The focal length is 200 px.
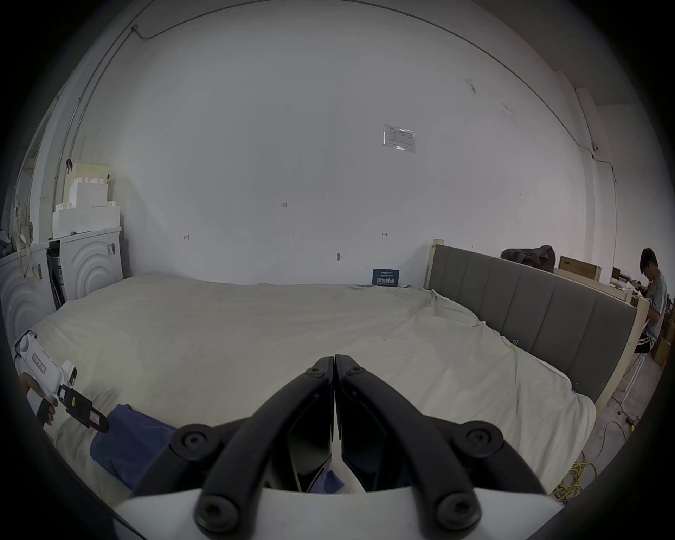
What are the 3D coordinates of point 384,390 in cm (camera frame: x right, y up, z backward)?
(1.9, -4.7, -6.9)

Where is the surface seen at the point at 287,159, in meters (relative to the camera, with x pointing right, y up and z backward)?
(-0.282, 0.628, -1.002)

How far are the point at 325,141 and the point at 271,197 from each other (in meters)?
0.447

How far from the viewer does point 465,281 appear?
82.9 centimetres

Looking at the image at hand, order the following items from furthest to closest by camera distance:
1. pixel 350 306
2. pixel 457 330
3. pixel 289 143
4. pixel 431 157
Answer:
pixel 431 157
pixel 289 143
pixel 350 306
pixel 457 330

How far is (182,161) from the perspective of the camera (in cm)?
89.2

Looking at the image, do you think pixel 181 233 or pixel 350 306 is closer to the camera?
pixel 350 306

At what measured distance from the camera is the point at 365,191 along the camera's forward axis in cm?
110.5

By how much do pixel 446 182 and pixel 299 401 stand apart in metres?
1.470

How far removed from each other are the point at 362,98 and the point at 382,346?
1.369 metres

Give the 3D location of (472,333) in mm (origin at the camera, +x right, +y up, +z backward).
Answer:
(508, -235, -618)

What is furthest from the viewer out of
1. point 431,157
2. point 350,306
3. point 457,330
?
point 431,157

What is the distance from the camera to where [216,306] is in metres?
0.729

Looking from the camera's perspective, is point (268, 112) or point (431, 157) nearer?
point (268, 112)

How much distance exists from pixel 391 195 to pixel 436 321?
77.4 cm

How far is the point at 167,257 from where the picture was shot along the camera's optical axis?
1.021m

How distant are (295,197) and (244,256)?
0.455 meters

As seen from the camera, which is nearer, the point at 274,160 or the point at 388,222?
the point at 274,160

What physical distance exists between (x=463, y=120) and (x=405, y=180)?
812mm

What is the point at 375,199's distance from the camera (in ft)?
3.685

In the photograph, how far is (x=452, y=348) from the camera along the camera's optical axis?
0.548 metres

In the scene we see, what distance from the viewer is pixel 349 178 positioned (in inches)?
42.29

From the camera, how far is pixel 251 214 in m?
1.048
